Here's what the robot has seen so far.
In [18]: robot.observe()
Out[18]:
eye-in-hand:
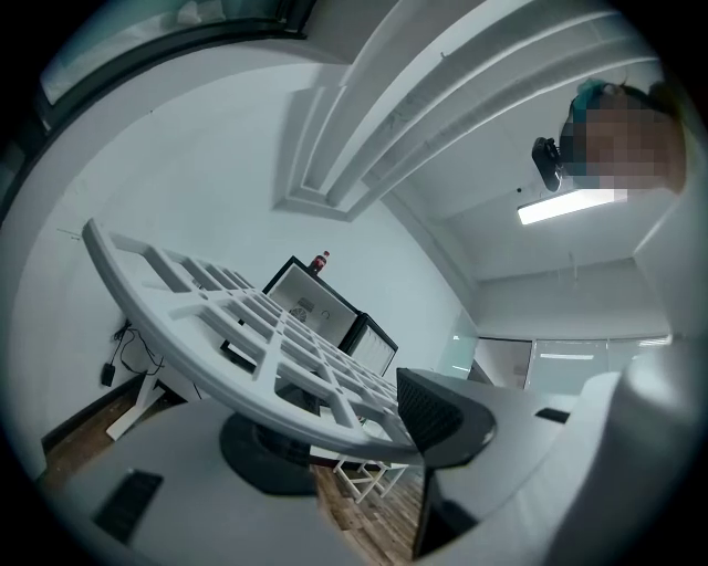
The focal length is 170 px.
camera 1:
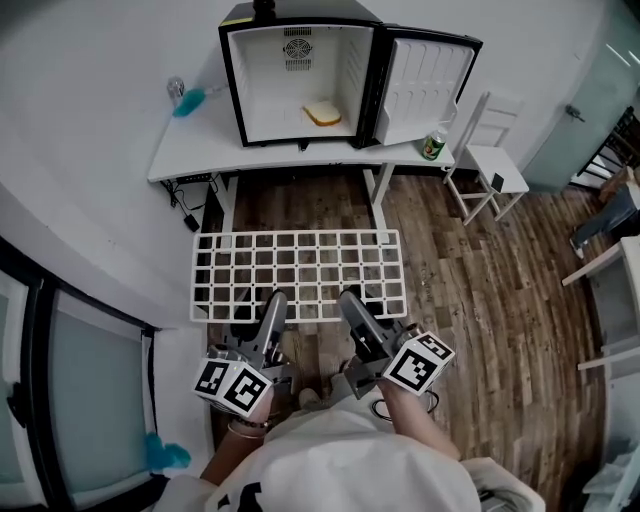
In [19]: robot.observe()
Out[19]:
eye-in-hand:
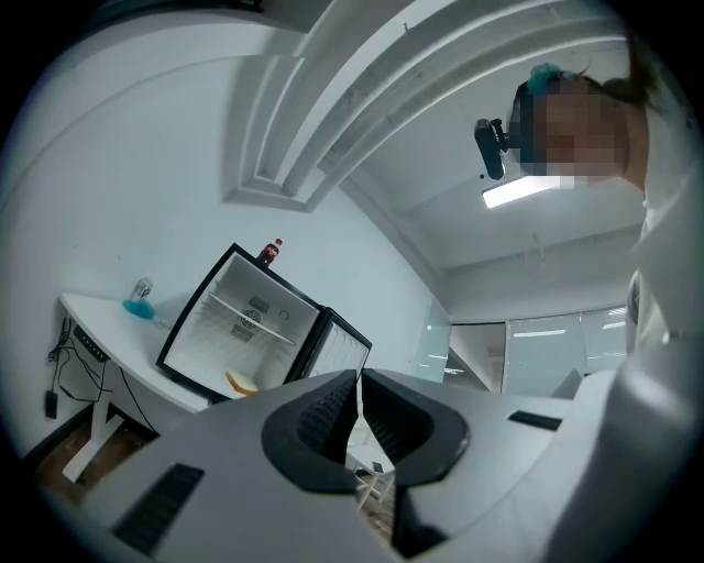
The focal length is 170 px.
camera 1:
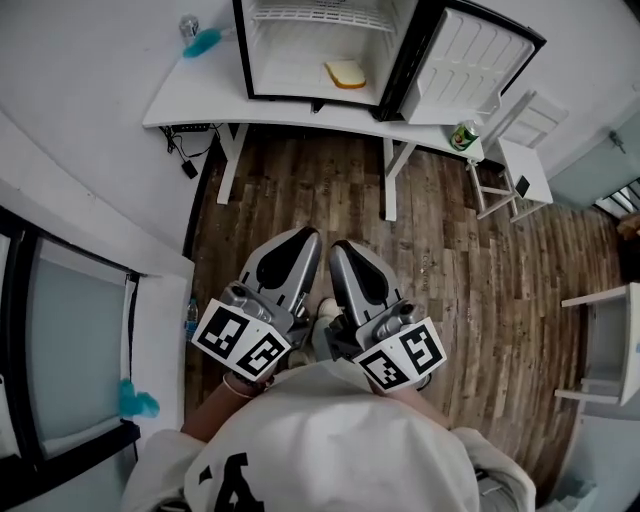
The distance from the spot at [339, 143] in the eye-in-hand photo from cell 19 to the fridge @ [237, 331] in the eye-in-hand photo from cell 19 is 6.4 feet.
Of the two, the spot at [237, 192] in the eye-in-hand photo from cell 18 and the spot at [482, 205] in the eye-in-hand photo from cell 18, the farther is the spot at [482, 205] in the eye-in-hand photo from cell 18.
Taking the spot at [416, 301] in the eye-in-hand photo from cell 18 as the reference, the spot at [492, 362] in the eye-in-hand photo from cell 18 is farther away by 2.7 feet.
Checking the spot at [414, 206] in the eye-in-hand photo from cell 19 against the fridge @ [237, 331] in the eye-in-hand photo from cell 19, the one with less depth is the fridge @ [237, 331] in the eye-in-hand photo from cell 19.
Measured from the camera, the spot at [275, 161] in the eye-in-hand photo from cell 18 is 2.3 feet away.
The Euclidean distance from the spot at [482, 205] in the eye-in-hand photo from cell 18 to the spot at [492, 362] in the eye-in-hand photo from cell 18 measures 9.6 feet.
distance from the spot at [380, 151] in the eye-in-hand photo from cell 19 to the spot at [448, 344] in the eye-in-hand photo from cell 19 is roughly 9.3 feet
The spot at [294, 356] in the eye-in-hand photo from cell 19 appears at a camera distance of 1.8 feet.
